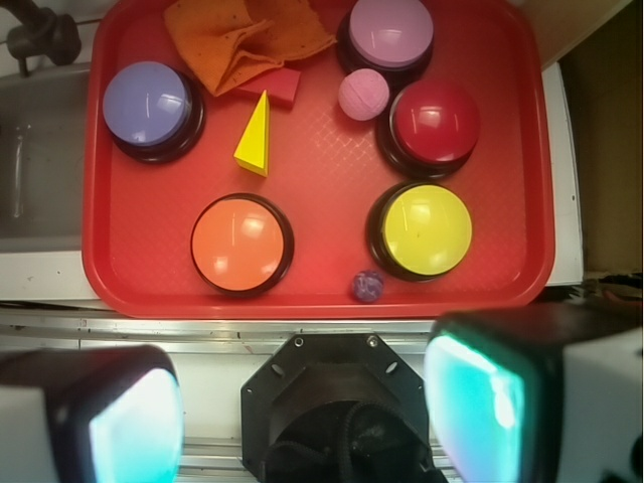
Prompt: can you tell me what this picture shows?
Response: it shows a robot gripper's view looking down at a tray holding colourful round buttons, small balls, blocks and a cloth, next to a sink.

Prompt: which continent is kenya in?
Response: kenya is in africa.

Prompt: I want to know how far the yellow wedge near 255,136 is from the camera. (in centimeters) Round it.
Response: 26 cm

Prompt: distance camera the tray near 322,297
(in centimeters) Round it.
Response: 29 cm

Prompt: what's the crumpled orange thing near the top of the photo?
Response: it looks like a folded orange cloth.

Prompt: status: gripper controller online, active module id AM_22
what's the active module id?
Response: AM_22

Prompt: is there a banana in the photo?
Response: no, there isn't

